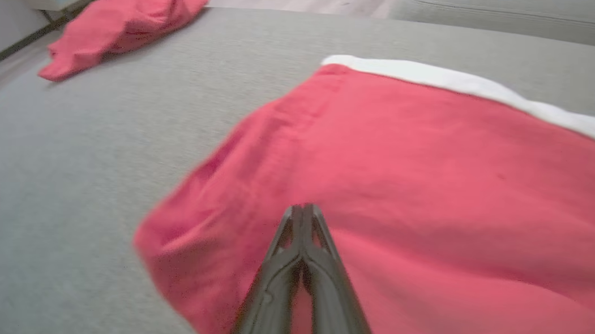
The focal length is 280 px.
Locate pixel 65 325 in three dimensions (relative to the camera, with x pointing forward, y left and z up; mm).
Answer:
(142, 128, -87)

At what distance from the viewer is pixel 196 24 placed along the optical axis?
36.8 cm

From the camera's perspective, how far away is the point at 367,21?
30.5 centimetres

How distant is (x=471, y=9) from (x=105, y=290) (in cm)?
50.4

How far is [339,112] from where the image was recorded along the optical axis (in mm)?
141

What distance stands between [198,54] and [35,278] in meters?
0.24

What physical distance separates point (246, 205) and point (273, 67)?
0.17 metres

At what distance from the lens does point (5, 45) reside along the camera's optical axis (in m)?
1.60

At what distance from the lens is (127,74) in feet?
0.98

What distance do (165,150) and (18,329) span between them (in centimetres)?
13.9

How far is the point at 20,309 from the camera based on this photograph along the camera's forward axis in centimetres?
15.5

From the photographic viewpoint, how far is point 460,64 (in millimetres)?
218

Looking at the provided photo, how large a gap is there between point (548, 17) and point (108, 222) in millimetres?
515

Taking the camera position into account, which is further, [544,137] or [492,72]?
[492,72]

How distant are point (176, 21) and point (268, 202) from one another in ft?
1.10

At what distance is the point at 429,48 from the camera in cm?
24.3

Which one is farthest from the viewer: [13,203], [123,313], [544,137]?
[13,203]

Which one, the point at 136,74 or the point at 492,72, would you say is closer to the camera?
the point at 492,72

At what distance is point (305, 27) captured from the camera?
30.8 centimetres

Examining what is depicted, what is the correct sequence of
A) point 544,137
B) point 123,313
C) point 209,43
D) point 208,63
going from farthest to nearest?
1. point 209,43
2. point 208,63
3. point 123,313
4. point 544,137

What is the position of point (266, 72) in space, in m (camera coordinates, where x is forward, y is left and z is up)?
(0.251, 0.027, 0.082)

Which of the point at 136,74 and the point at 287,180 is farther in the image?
the point at 136,74

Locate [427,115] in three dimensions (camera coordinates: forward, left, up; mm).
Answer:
(129, -59, 23)
